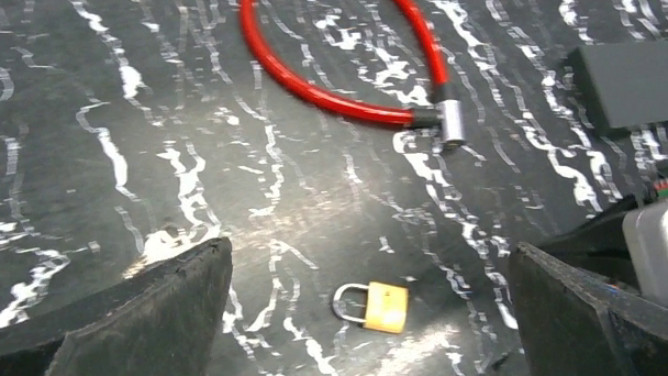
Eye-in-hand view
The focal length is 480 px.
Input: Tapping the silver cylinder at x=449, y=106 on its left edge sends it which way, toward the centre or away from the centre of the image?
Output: away from the centre
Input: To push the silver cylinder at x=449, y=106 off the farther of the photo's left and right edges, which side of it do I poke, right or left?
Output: right
